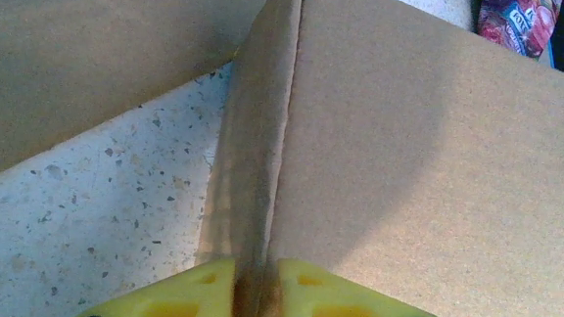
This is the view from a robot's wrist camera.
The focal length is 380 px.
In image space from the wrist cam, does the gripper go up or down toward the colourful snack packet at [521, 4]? up
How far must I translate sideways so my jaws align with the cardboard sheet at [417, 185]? 5.0 cm to the right
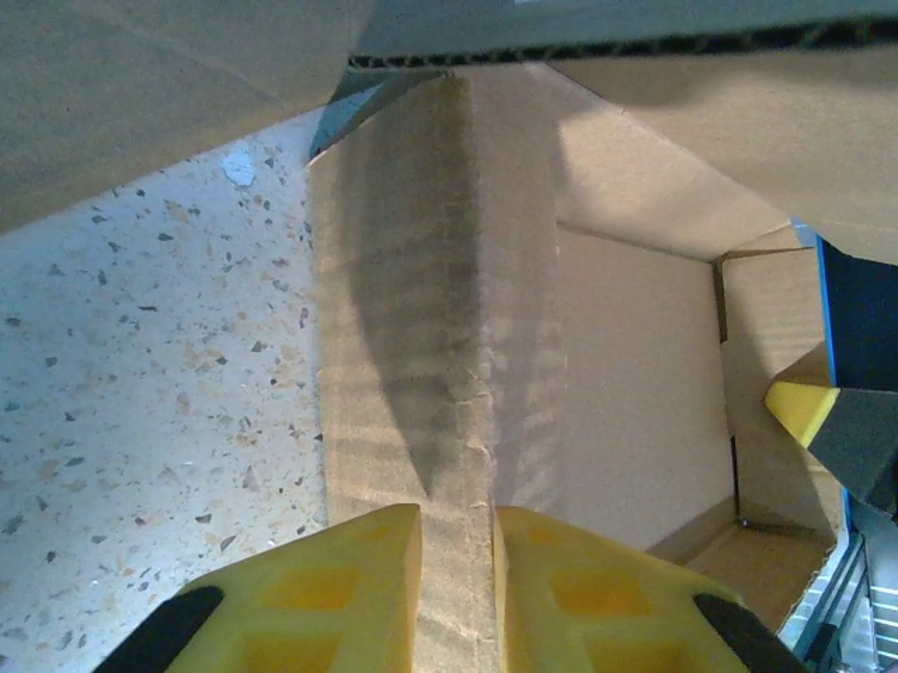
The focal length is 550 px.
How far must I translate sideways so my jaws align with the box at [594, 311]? 5.8 cm to the right
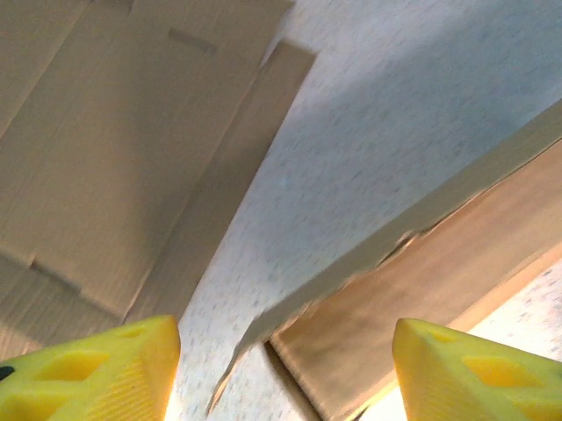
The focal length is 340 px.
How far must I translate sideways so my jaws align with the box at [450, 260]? 7.0 cm to the right
